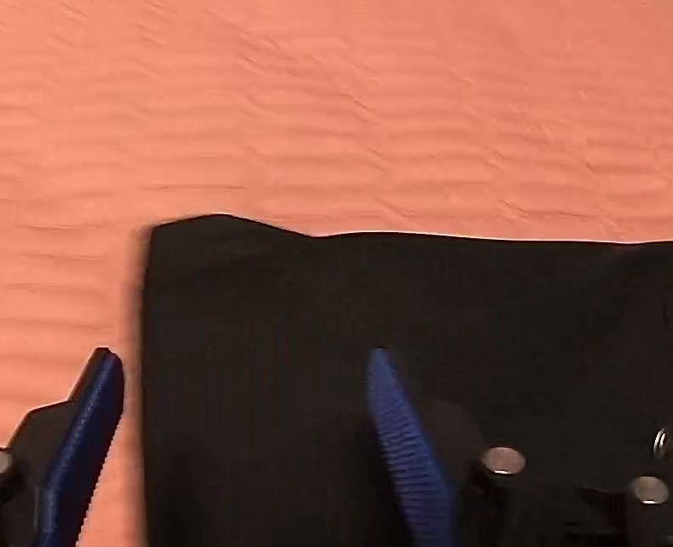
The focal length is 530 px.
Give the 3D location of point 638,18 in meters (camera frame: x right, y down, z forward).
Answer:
(0.330, -0.250, 0.437)

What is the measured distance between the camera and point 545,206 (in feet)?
1.00

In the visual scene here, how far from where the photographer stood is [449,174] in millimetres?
311

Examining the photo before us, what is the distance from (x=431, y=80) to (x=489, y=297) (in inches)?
6.80

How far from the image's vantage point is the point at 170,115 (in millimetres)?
318

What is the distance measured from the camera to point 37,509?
0.215 feet

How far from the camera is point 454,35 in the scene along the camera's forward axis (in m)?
0.38

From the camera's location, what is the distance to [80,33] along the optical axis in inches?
13.94

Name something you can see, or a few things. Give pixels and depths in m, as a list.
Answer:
- pants (543, 336): 0.253 m
- bed (288, 37): 0.363 m

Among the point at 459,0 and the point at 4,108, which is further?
the point at 459,0

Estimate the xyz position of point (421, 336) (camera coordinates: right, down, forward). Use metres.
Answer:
(0.041, 0.030, 0.248)

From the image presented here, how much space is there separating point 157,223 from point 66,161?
0.274 feet

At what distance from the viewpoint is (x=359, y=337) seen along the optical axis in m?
0.25

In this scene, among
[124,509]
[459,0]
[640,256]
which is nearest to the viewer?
[124,509]

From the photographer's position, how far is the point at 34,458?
7.5 cm

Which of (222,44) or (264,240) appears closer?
(264,240)

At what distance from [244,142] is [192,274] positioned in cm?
9.9

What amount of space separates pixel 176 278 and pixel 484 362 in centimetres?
15.7
